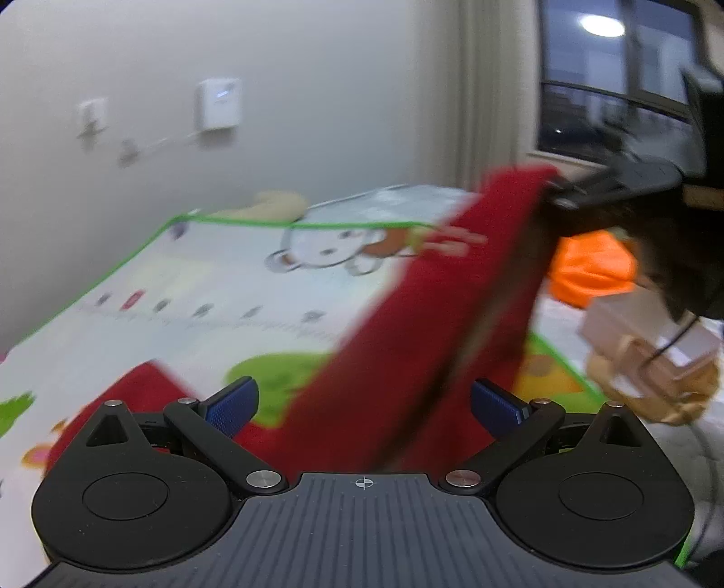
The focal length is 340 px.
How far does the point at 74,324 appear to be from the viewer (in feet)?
1.615

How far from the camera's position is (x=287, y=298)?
51.1cm

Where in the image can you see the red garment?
(421, 317)

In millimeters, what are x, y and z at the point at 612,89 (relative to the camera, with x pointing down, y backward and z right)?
(-1369, -1415, 1633)

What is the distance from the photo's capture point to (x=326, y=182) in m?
1.250

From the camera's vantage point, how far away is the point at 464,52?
170.7cm

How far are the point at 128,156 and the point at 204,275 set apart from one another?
463 mm

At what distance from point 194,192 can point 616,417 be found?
1.031 metres

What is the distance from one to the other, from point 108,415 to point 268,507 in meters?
0.061

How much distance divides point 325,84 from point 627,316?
1.217 m

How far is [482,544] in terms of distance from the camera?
43 millimetres

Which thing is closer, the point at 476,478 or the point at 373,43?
the point at 476,478

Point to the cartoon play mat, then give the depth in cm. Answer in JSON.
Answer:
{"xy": [204, 290], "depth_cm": 55.1}

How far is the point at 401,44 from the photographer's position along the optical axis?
51.27 inches

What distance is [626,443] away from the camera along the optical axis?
0.066 metres

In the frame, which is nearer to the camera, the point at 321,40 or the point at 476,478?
the point at 476,478

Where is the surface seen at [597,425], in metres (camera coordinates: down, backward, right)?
(0.035, -0.071, 0.064)

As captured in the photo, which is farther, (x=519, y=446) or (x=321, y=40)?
(x=321, y=40)

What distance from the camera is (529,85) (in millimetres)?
1657
